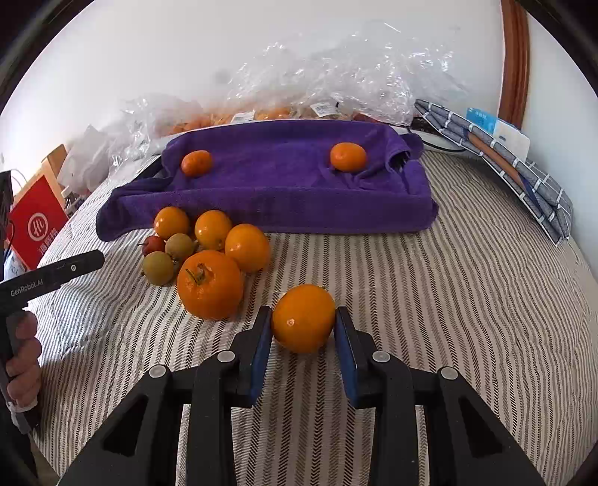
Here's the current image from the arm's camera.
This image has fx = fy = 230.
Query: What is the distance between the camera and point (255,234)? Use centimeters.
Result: 15.5 centimeters
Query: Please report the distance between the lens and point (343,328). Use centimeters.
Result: 9.5 centimeters
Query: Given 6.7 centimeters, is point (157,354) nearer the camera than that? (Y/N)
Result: N
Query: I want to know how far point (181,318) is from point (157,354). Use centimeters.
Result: 3.1 centimeters
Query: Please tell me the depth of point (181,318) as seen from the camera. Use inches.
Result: 5.4 inches
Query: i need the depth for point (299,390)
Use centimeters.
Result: 10.5 centimeters
